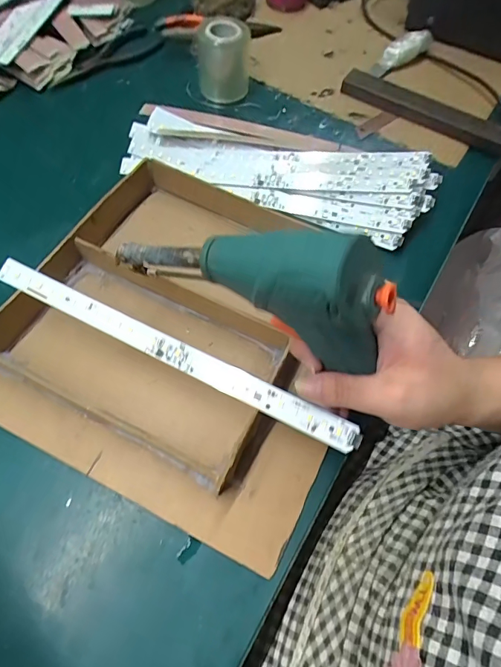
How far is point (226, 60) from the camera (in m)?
0.450
